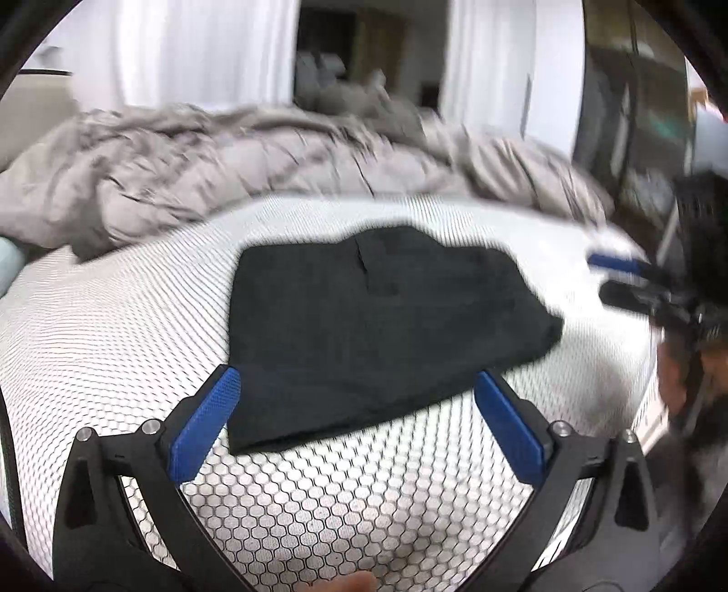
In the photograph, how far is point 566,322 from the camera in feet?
0.882

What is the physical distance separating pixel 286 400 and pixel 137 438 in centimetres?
12.5

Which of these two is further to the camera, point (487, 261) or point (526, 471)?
point (487, 261)

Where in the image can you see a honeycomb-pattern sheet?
[114,328]

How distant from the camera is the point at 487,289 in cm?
29.2

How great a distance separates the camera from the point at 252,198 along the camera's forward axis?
0.523 meters

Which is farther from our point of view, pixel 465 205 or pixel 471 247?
pixel 465 205

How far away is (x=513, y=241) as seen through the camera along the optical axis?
454 millimetres

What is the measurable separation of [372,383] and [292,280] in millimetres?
143

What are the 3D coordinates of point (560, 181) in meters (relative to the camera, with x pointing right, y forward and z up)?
(0.594, 0.614, 0.316)

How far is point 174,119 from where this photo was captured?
0.466 m

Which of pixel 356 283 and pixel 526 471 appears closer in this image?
pixel 526 471

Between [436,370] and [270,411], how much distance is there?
12.7 centimetres

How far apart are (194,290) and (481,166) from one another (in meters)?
0.707

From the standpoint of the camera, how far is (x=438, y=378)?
202 mm

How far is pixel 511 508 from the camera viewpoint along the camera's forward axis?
4.63 inches

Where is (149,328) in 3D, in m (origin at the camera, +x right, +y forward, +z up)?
(-0.194, 0.210, -0.035)

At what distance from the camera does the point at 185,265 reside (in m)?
0.307
